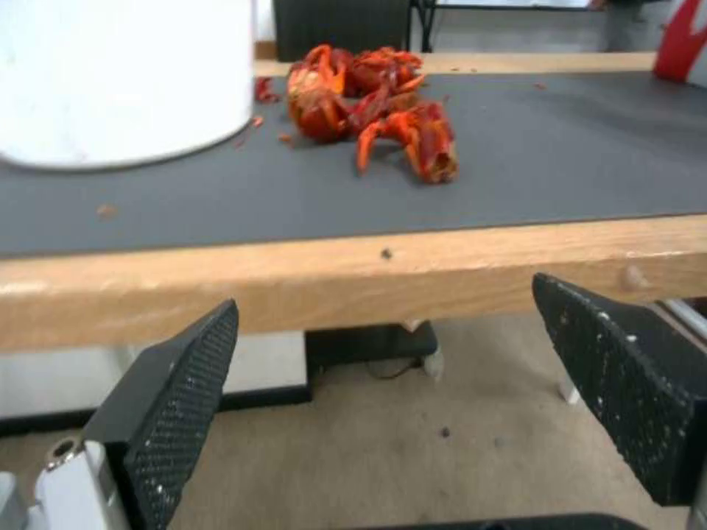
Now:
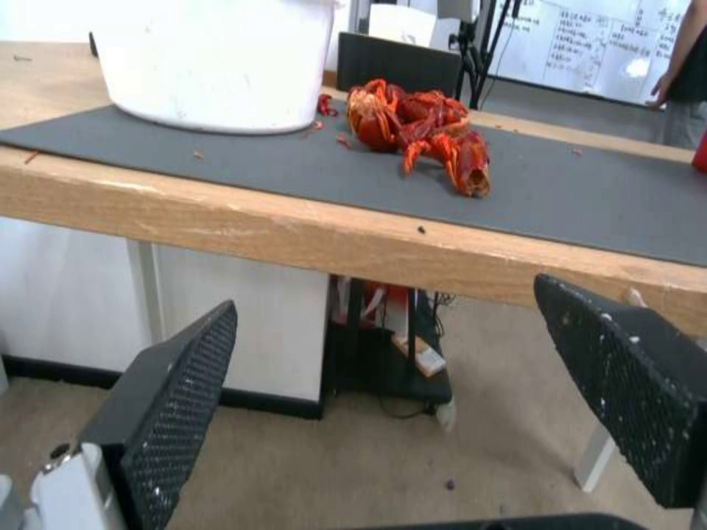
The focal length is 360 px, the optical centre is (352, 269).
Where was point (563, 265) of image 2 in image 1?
[554, 258]
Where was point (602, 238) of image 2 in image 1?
[588, 204]
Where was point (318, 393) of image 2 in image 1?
[305, 375]
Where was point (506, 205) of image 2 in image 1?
[478, 185]
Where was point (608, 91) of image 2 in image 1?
[553, 0]
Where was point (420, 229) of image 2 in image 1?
[384, 253]
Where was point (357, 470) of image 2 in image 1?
[354, 441]
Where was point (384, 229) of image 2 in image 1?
[341, 266]
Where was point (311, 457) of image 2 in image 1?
[307, 441]
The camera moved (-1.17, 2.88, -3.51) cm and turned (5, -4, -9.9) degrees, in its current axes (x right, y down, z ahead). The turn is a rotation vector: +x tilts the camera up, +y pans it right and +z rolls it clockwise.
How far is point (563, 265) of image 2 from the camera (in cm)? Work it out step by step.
In image 1: (554, 258)
Lens distortion: small
Without the rotation = (554, 258) rotated by (-5, 4, 9.9) degrees = (586, 328)
Shift in y = 328 - 265 = 63 px
Pixels from centre = 328 - 269 = 59 px
Depth = (focal length · move down - pixels from centre · move ahead) / shift = (360 · 2.88 - 59 · (-3.51)) / 63 = (1036.8 - (-207.09)) / 63 = 1243.89 / 63 = 19.7 cm
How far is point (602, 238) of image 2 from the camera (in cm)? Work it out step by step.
In image 1: (588, 204)
Lens distortion: small, but non-square pixels can throw off triangulation
Estimated depth ≈ 22.5 cm
